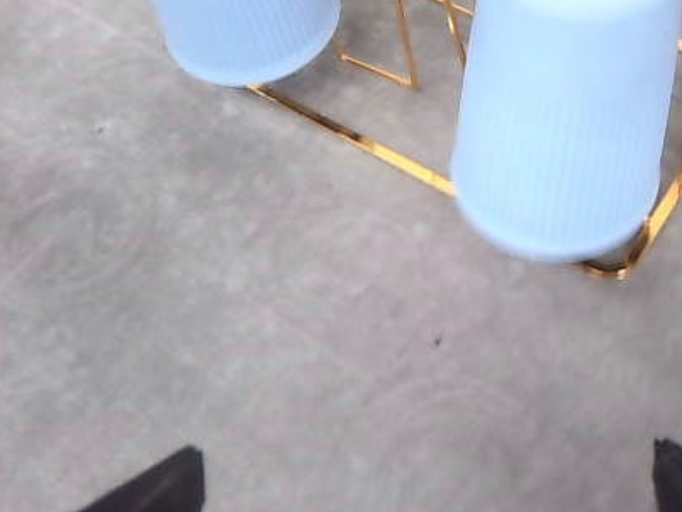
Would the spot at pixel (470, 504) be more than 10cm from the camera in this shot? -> yep
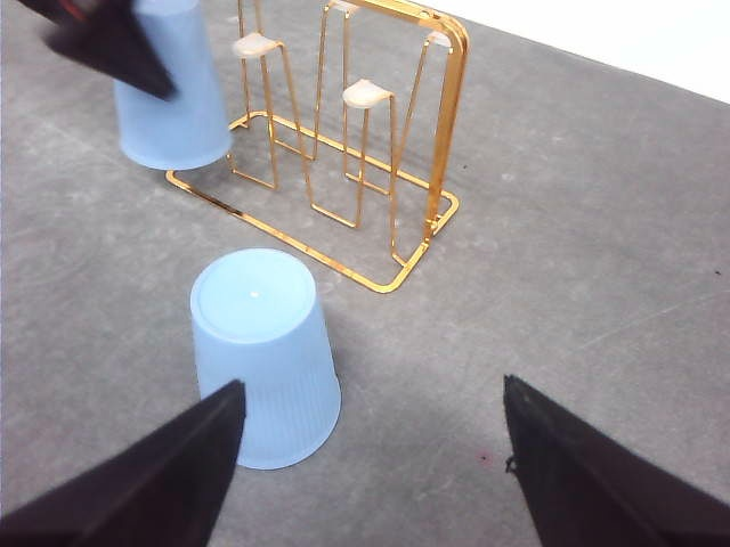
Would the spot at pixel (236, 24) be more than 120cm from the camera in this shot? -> nope
